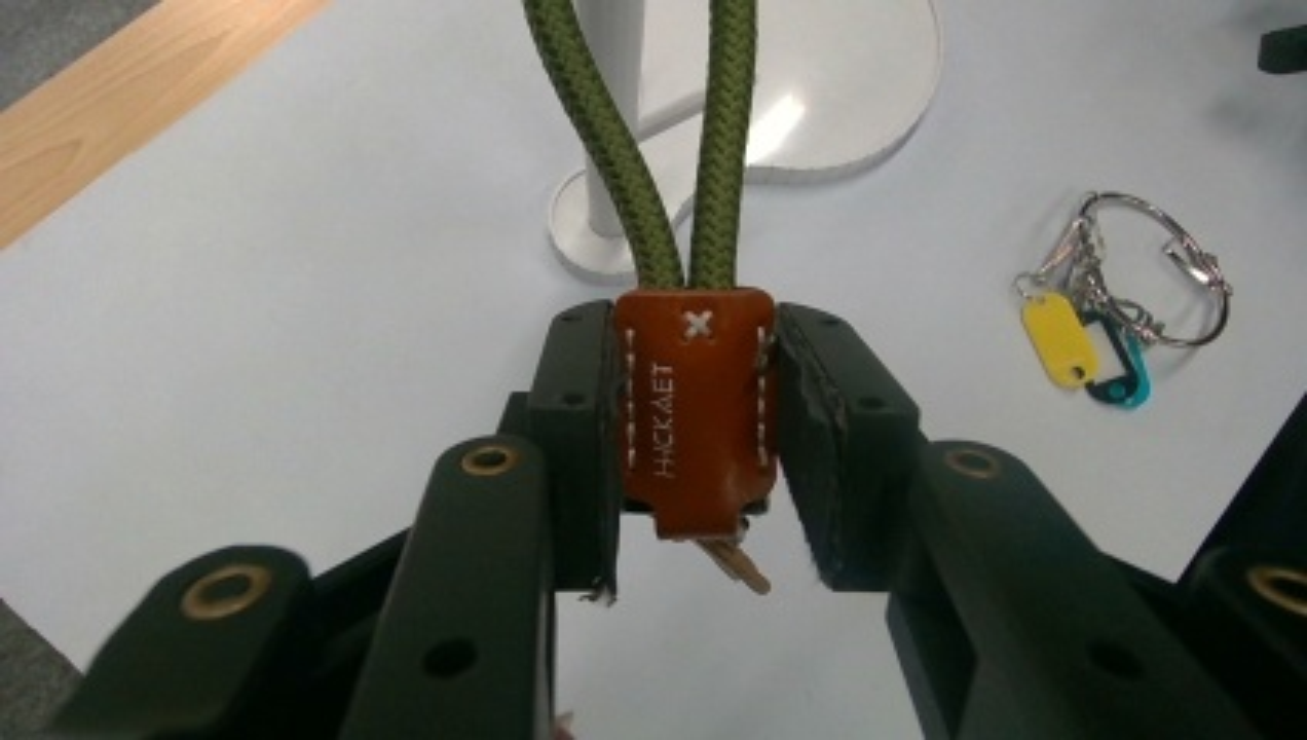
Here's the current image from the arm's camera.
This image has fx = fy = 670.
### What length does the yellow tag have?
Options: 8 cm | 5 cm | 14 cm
5 cm

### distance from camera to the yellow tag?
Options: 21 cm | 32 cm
32 cm

